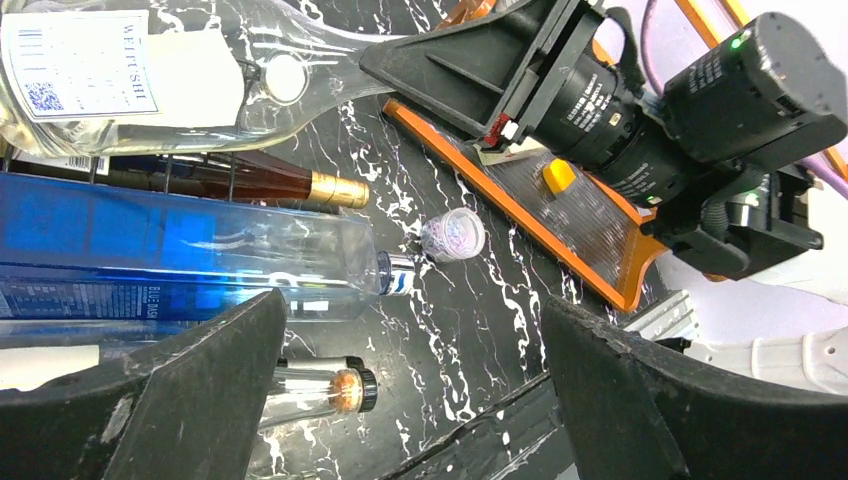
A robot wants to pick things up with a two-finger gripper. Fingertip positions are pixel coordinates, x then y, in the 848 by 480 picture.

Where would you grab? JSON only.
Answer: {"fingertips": [[440, 206], [462, 268]]}

